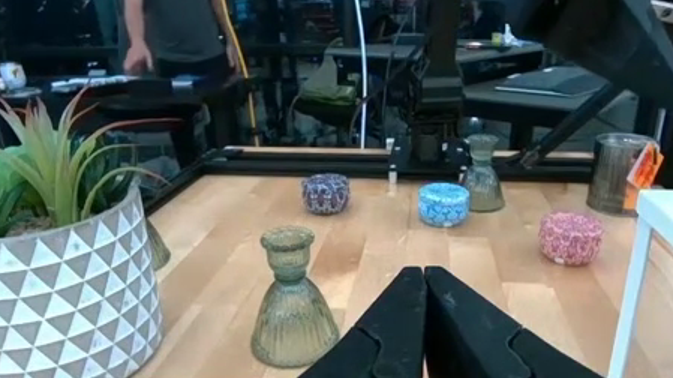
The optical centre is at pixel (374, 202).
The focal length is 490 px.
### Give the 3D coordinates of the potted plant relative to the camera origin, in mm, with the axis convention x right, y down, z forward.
(-202, 26, 282)

